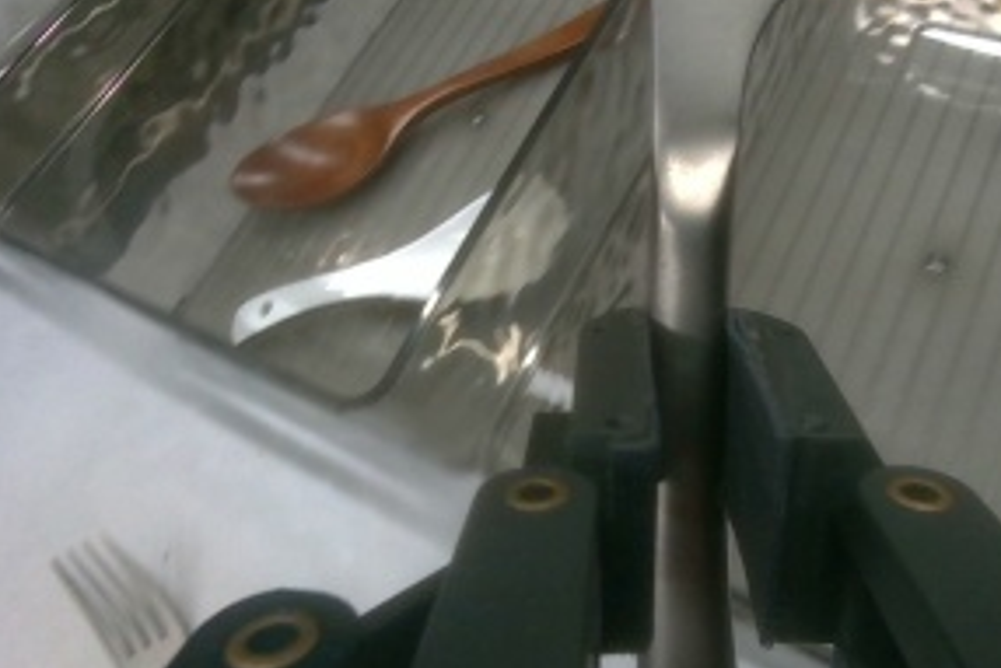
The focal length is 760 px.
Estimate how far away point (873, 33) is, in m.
0.290
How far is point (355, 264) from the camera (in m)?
0.290
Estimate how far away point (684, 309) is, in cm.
9.1
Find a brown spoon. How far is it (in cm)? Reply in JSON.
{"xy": [313, 166], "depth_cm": 28.8}
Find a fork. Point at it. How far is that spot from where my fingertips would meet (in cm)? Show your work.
Where the fingertips would meet: pixel (678, 377), depth ≈ 11.2 cm
Fork: pixel (138, 624), depth ≈ 24.9 cm
Forward = object depth - fingertip depth = 24.9 - 11.2 = 13.7 cm
Right of the fingertips ≈ -16.7 cm
Down from the fingertips ≈ 9.2 cm
Distance = √(forward² + right² + down²) = √(13.7² + (-16.7)² + 9.2²) = 23.5 cm
